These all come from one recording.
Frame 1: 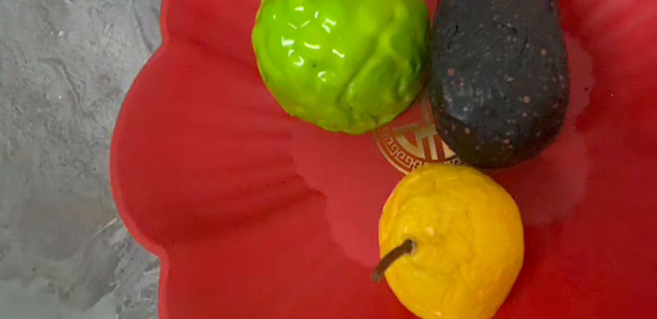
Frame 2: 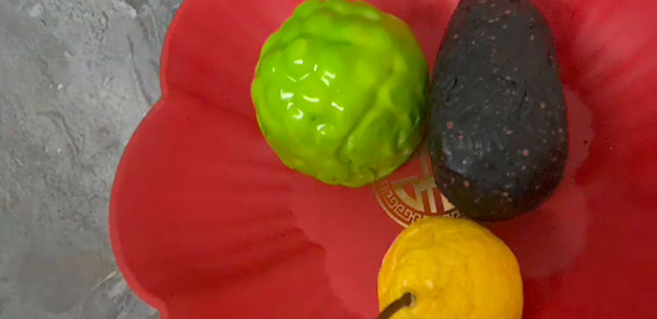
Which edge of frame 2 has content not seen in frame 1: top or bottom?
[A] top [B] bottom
[A]
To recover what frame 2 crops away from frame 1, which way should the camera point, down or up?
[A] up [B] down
[B]
